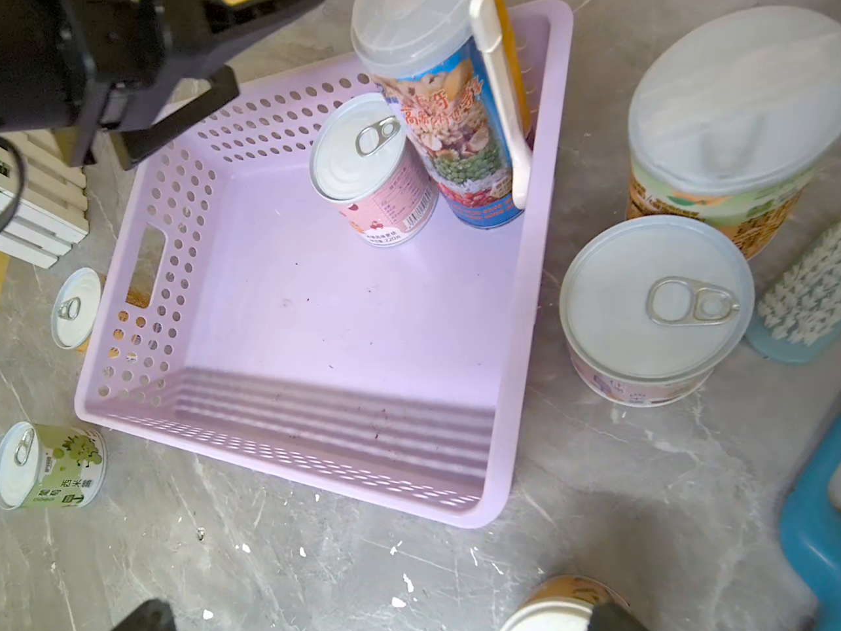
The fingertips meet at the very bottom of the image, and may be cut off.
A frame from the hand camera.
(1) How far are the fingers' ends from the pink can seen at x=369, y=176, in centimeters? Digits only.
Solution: 26.0
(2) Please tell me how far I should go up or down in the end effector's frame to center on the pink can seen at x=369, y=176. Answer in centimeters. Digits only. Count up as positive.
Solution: 6.6
